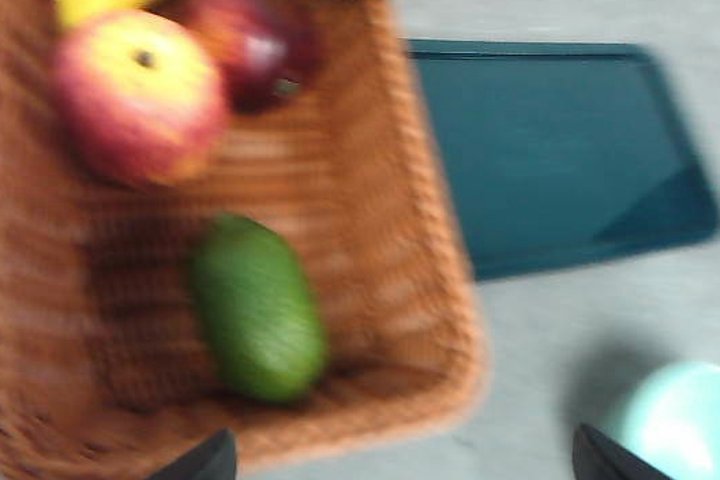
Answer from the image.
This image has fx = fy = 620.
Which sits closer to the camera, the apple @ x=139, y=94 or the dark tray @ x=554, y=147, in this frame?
The apple
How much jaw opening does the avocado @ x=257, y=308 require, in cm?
4.9 cm
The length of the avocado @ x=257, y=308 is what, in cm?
8.8 cm
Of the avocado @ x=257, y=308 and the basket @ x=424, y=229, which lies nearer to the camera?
The avocado
